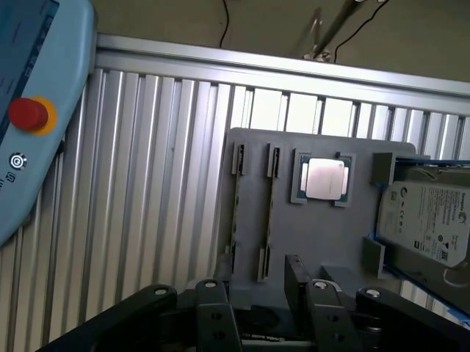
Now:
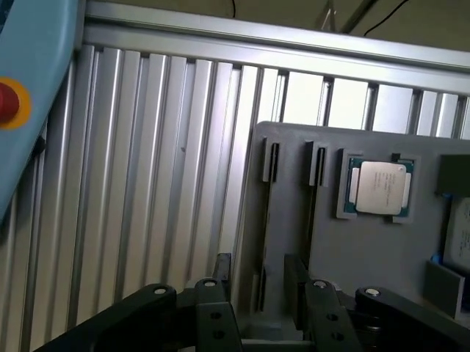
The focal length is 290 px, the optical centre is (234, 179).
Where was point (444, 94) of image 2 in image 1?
[377, 105]
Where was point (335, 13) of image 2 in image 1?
[321, 23]
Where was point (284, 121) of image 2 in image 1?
[251, 127]
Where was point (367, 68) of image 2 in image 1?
[316, 85]
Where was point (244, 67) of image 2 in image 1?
[220, 84]
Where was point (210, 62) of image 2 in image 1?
[193, 81]
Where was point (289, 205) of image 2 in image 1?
[255, 193]
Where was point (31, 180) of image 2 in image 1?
[53, 175]
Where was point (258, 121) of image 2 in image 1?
[231, 127]
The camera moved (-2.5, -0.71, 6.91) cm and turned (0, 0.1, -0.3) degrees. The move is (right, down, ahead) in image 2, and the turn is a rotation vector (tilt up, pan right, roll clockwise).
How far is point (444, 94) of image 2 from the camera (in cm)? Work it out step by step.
In image 1: (377, 105)
Lens distortion: small
Corrected for the turn = (377, 105) rotated by (0, -0.1, 0.3) degrees = (377, 106)
Parallax in x = 377 - 444 = -67 px
Pixels from centre = 377 - 234 = 143 px
Depth = (focal length * move right - pixels from centre * move ahead) / parallax = (290 * (-2.5) - 143 * 6.91) / (-67) = (-725 - 988.13) / (-67) = -1713.13 / (-67) = 25.6 cm
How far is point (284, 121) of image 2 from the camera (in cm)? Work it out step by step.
In image 1: (251, 127)
Lens distortion: small
Corrected for the turn = (251, 127) rotated by (0, -0.1, 0.3) degrees = (251, 127)
Parallax in x = 251 - 284 = -33 px
Pixels from centre = 251 - 234 = 17 px
Depth = (focal length * move right - pixels from centre * move ahead) / parallax = (290 * (-2.5) - 17 * 6.91) / (-33) = (-725 - 117.47) / (-33) = -842.47 / (-33) = 25.5 cm
